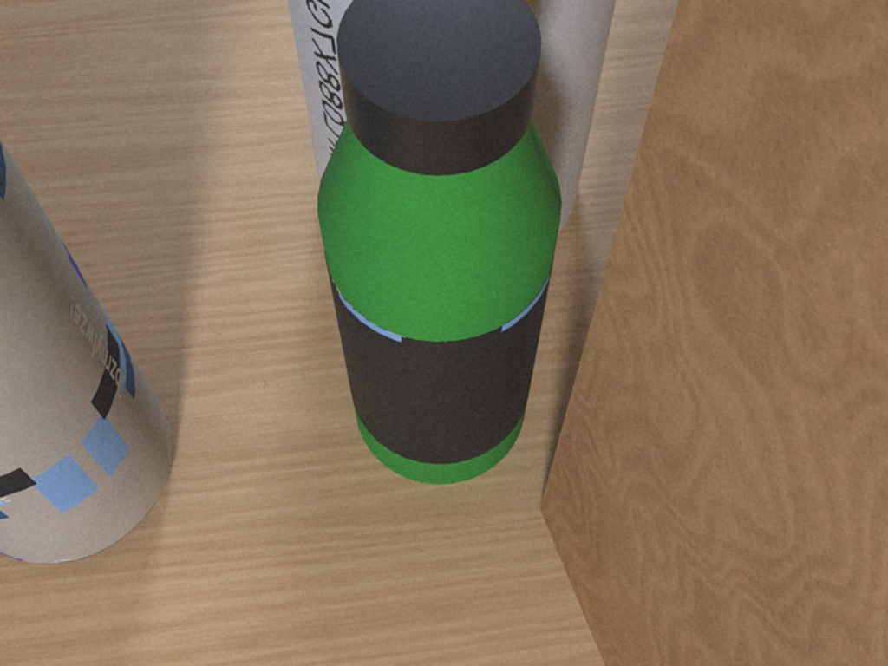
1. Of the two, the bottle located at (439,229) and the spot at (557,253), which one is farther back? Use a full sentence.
Of the pair the bottle located at (439,229) and the spot at (557,253), the one farther out is the spot at (557,253).
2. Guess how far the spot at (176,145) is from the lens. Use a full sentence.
The range from the camera to the spot at (176,145) is 12.3 in.
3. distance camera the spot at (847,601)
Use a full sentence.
The range from the camera to the spot at (847,601) is 4.5 in.
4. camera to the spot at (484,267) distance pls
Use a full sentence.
From the lens, the spot at (484,267) is about 6.9 in away.
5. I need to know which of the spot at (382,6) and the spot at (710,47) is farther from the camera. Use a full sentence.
Comparing how far the spot at (382,6) and the spot at (710,47) are from the camera, the farther is the spot at (382,6).
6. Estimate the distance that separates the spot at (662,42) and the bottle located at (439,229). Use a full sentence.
The Euclidean distance from the spot at (662,42) to the bottle located at (439,229) measures 7.5 in.
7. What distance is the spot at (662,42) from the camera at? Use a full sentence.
In camera coordinates, the spot at (662,42) has a depth of 13.0 in.
